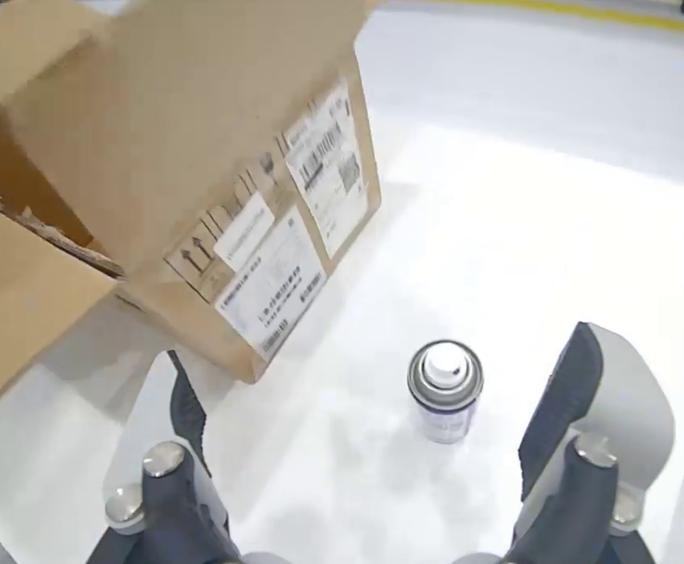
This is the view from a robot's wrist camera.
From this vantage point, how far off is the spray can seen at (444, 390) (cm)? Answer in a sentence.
Seen from the camera, the spray can seen at (444, 390) lies at a depth of 20.4cm.
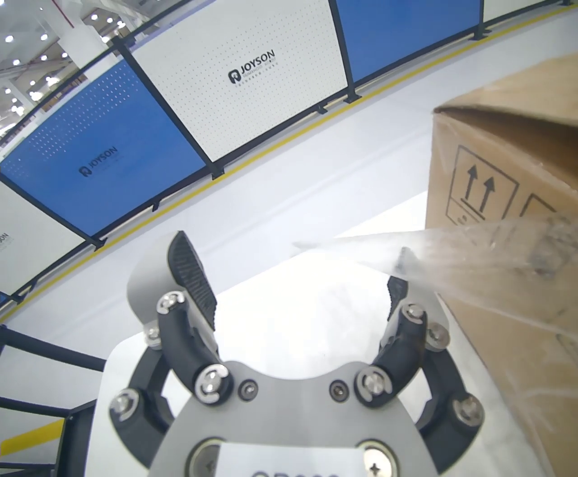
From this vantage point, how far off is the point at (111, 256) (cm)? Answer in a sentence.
Seen from the camera, the point at (111, 256) lies at a depth of 188.8cm.
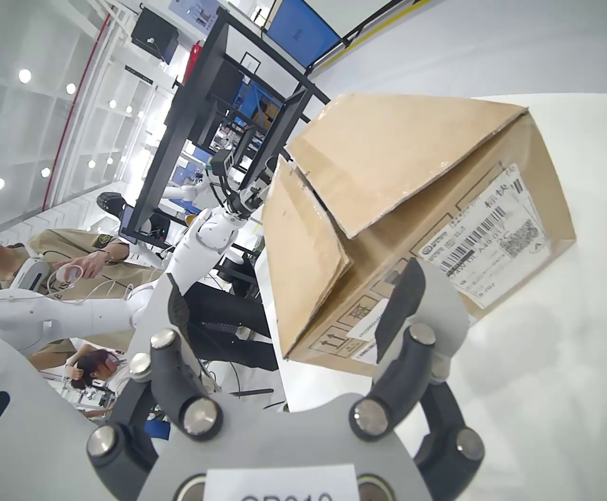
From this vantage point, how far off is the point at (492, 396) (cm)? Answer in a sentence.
Seen from the camera, the point at (492, 396) lies at a depth of 20.2cm.
